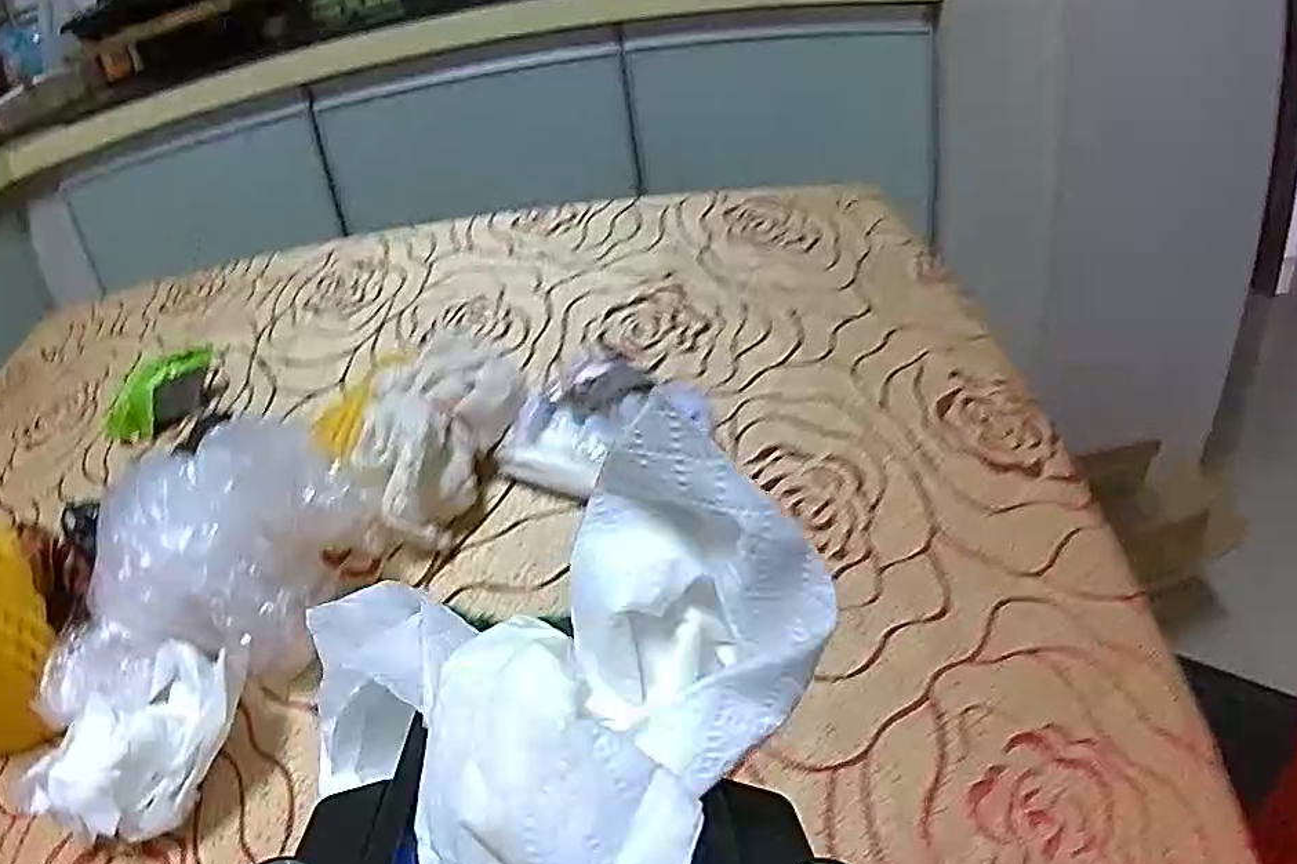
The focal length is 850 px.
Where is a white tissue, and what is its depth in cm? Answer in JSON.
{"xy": [571, 761], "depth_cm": 7.5}
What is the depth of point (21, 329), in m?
0.942
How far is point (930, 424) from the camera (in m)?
0.313
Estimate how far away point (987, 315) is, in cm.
89.7
